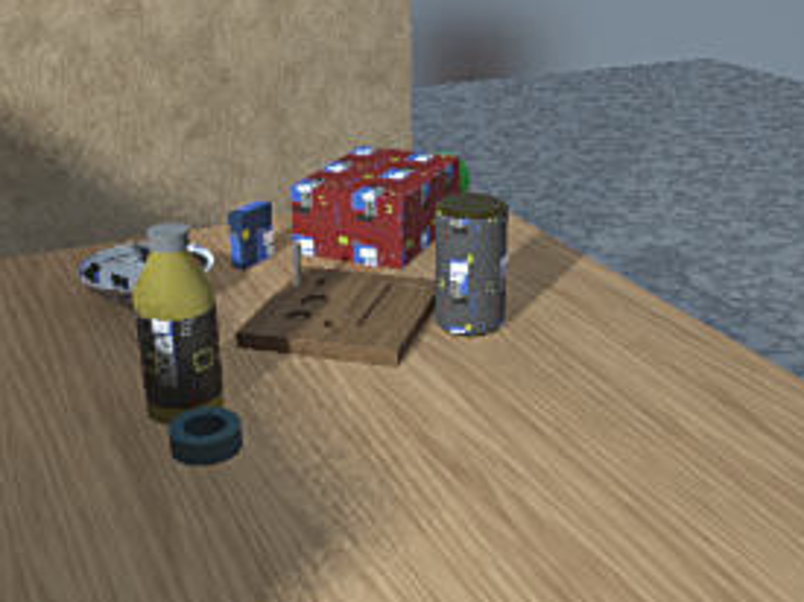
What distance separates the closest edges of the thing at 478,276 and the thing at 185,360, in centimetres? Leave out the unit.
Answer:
21.8
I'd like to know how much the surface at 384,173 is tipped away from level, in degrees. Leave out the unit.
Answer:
0
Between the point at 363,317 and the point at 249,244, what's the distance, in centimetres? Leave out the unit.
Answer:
20.4
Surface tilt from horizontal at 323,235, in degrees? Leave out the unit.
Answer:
90
